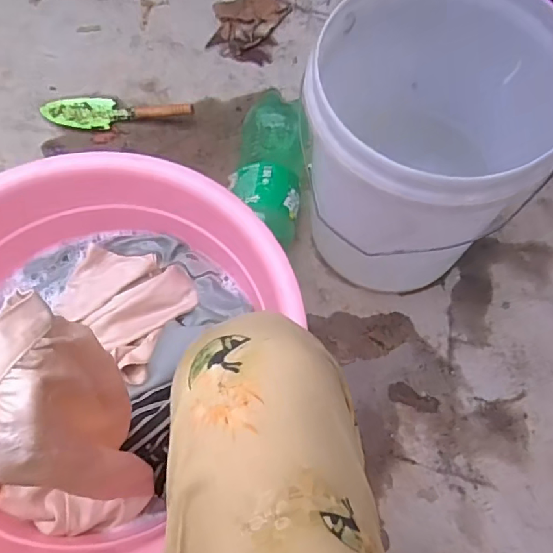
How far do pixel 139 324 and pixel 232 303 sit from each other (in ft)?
0.406

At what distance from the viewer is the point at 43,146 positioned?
0.866m

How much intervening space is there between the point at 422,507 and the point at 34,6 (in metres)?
1.083

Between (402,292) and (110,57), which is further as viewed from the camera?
(110,57)

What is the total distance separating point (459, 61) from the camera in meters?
0.683

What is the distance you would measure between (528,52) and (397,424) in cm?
49.1

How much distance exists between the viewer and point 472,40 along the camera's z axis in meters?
0.659

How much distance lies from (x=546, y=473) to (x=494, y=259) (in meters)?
0.317

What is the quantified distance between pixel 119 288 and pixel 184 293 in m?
0.084

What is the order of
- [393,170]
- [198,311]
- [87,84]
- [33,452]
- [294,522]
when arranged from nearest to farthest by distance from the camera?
[294,522] → [33,452] → [393,170] → [198,311] → [87,84]

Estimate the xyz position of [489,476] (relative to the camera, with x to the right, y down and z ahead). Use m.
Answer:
(0.291, 0.275, 0.668)

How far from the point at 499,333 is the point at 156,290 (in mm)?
502

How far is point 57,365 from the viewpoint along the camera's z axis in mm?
342

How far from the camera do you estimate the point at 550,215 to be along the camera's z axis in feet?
2.686

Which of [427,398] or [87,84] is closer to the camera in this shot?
[427,398]

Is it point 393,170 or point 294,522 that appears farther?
point 393,170

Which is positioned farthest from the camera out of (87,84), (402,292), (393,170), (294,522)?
(87,84)

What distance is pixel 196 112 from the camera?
89.1cm

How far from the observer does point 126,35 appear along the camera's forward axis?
3.149 ft

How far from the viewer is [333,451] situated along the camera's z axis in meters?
0.276

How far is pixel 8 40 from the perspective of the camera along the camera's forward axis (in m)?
0.944

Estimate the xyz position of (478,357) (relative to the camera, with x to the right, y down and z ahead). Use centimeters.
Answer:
(29.7, 12.1, 73.0)

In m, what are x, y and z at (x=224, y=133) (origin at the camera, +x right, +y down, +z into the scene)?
(-0.088, -0.243, 0.878)
